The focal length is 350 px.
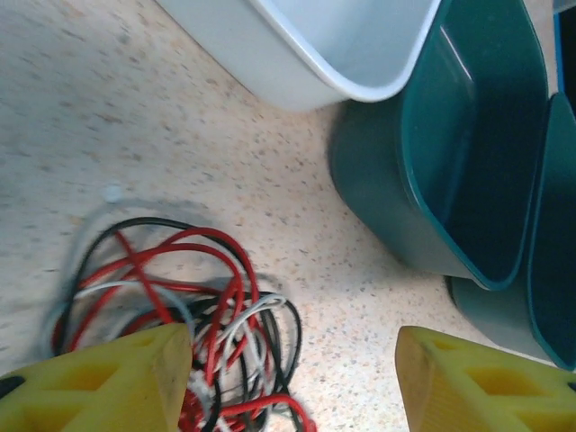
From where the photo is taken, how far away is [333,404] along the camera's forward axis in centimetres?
22.0

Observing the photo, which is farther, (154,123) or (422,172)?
(422,172)

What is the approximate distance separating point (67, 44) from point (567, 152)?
1.546 ft

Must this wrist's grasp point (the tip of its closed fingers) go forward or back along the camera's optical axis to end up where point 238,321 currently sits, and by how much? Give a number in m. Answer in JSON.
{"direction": "forward", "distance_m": 0.070}

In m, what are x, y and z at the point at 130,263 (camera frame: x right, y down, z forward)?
(-0.068, 0.021, 0.151)

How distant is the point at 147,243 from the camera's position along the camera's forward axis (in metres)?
0.16

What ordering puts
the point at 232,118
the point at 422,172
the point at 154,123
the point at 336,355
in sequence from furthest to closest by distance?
the point at 422,172, the point at 336,355, the point at 232,118, the point at 154,123

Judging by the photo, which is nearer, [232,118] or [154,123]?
[154,123]

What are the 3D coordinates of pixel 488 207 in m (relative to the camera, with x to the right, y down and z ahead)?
(0.166, -0.007, 0.289)

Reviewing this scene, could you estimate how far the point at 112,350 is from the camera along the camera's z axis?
74 millimetres

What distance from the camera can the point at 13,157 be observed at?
13.1 cm

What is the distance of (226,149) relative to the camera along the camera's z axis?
18.6 cm

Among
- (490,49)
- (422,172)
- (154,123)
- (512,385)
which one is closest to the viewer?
(512,385)

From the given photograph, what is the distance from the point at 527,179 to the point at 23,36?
1.094 ft

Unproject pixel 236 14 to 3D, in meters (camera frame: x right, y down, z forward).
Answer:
(-0.021, -0.081, 0.141)

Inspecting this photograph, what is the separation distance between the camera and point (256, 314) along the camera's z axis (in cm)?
17.7

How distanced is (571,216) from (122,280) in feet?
1.51

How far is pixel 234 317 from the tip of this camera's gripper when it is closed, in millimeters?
77

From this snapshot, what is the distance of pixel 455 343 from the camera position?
3.07 inches

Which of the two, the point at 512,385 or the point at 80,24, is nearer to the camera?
the point at 512,385

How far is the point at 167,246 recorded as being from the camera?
0.518ft

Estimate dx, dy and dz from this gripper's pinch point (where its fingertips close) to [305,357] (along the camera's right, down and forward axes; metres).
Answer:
(0.009, 0.051, 0.116)

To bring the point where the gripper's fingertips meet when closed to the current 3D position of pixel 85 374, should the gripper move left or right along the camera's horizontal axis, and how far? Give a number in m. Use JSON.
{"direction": "left", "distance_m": 0.043}

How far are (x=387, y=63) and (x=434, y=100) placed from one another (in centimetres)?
14.6

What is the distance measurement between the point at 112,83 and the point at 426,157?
0.24 m

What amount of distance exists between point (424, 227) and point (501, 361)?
12.8cm

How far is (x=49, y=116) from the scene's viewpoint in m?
0.14
